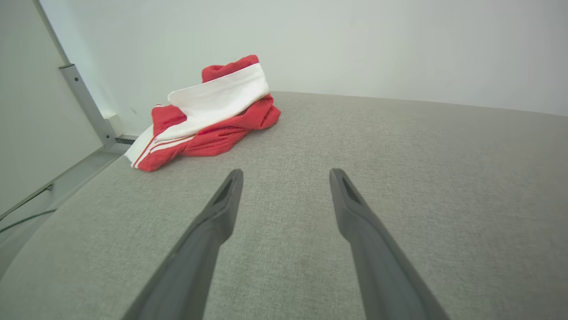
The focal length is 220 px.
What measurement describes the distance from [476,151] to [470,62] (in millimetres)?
419

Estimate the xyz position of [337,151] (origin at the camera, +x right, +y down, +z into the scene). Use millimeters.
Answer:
(69, -22, 275)

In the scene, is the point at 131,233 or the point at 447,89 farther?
the point at 447,89

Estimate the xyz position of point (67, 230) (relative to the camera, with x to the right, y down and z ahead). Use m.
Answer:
(-0.230, 0.066, 0.216)

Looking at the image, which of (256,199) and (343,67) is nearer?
(256,199)

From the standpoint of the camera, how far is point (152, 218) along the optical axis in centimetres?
21.8

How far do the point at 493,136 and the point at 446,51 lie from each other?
1.157 feet

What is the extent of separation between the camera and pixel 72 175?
2.553ft

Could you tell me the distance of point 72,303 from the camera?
16.5 cm

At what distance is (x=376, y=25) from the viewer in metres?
0.52

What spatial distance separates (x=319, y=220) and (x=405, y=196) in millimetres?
94

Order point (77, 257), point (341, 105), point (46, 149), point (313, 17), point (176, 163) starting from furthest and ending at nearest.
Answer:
point (46, 149) → point (313, 17) → point (341, 105) → point (176, 163) → point (77, 257)

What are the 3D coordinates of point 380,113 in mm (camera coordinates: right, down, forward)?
(163, -94, 362)

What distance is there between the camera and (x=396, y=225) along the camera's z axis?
196 mm

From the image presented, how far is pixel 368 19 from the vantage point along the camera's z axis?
522mm

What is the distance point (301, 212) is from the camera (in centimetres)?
21.2

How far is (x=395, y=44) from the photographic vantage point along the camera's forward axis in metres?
0.54

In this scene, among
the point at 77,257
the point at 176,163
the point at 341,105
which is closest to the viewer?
the point at 77,257

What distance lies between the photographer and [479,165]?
244mm

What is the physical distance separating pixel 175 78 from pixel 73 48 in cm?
43.2

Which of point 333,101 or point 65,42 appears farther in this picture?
point 65,42

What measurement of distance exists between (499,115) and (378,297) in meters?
0.47

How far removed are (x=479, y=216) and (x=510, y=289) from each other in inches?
2.57
